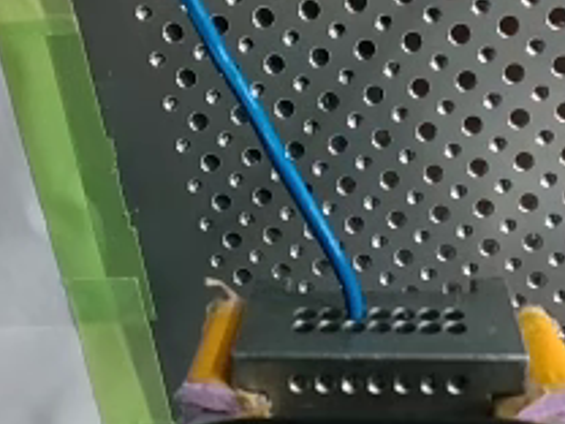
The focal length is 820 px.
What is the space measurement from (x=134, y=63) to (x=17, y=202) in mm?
97

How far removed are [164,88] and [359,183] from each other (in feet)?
0.32

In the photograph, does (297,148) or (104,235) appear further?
(104,235)

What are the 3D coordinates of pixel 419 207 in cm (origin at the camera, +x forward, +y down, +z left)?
(36.8, -0.2, -6.2)

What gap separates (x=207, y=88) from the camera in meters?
0.36

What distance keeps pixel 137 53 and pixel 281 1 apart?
6.8 cm

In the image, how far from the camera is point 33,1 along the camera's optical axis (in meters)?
0.36

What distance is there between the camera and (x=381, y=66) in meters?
0.34

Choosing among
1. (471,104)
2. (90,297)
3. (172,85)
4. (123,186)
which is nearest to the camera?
(471,104)

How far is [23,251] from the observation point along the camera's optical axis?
0.42m

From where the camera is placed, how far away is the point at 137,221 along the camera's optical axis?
1.309ft

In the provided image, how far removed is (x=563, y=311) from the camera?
0.38m

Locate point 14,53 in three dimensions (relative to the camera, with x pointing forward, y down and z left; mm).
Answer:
(374, -70, 116)

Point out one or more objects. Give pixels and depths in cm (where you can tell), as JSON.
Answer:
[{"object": "dark connector", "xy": [376, 365]}, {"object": "green tape", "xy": [47, 134], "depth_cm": 38.8}]

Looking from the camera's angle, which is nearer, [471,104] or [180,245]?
[471,104]

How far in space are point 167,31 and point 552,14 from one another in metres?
0.16

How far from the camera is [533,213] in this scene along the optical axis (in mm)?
359

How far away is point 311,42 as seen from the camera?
1.135 feet
